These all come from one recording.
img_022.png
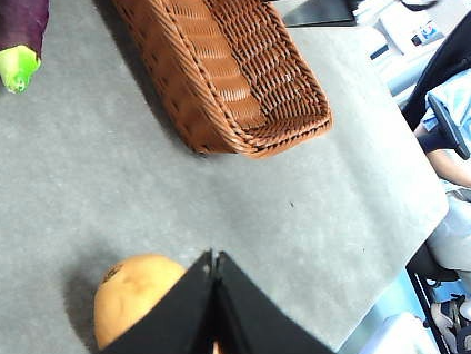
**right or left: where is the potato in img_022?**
Left.

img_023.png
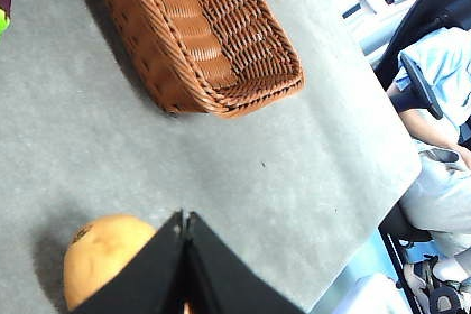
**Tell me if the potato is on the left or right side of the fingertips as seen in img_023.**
Left.

